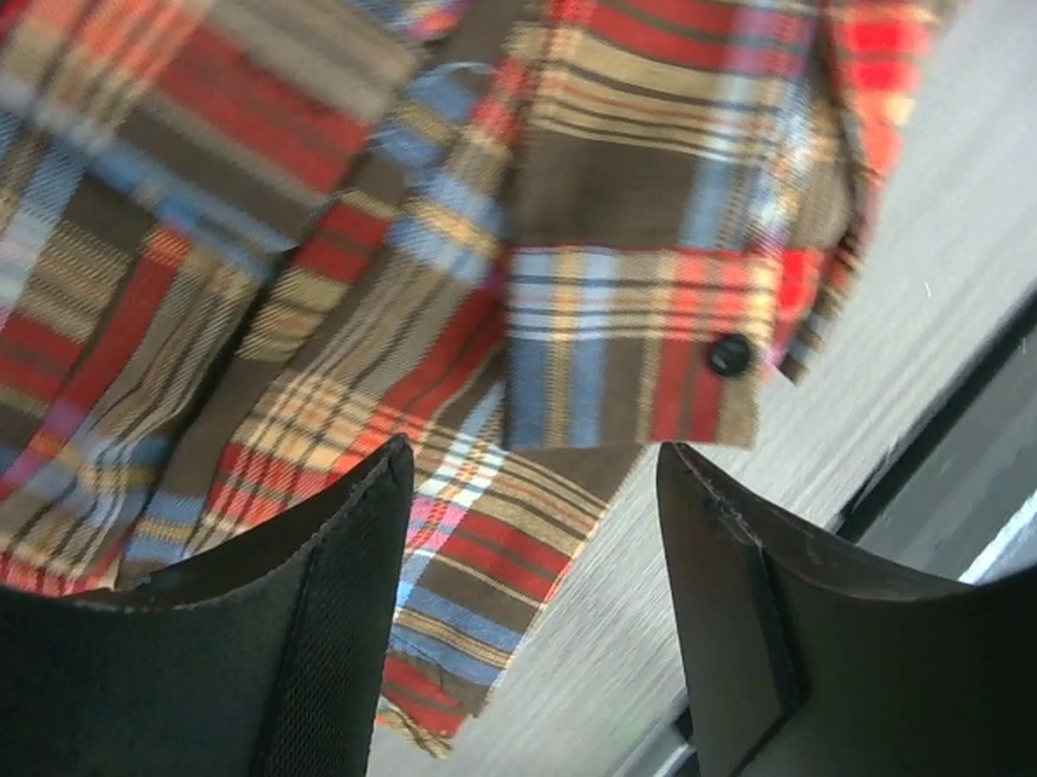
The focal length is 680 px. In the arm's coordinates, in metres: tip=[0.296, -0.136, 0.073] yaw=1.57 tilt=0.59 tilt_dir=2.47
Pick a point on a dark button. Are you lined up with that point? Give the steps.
Dark button: at (729, 355)
Spot straight below the gripper: (498, 395)
Offset right in the picture ≈ 0.057 m
Offset up in the picture ≈ 0.009 m
Picture right, in the arm's axes = (cos(yaw), sin(yaw)) = (cos(1.57), sin(1.57)) = (0.001, 1.000)
Picture up, in the arm's axes = (-sin(yaw), cos(yaw)) = (-1.000, 0.001)
Move = offset right · picture right + offset up · picture up = 0.057 · (0.001, 1.000) + 0.009 · (-1.000, 0.001) = (-0.009, 0.057) m
Target = tip + move = (0.296, -0.136) + (-0.009, 0.057) = (0.287, -0.079) m
Length of the move = √((-0.009)² + 0.057²) = 0.058 m
Lined up (within 0.02 m)? 0.058 ≥ 0.02, so no
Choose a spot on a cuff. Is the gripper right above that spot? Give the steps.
Cuff: at (641, 345)
Spot straight below the gripper: (498, 395)
Offset right in the picture ≈ 0.035 m
Offset up in the picture ≈ 0.012 m
Picture right, in the arm's axes = (cos(yaw), sin(yaw)) = (cos(1.57), sin(1.57)) = (0.001, 1.000)
Picture up, in the arm's axes = (-sin(yaw), cos(yaw)) = (-1.000, 0.001)
Move = offset right · picture right + offset up · picture up = 0.035 · (0.001, 1.000) + 0.012 · (-1.000, 0.001) = (-0.012, 0.035) m
Target = tip + move = (0.296, -0.136) + (-0.012, 0.035) = (0.284, -0.101) m
Length of the move = √((-0.012)² + 0.035²) = 0.037 m
Lined up (within 0.02 m)? 0.037 ≥ 0.02, so no
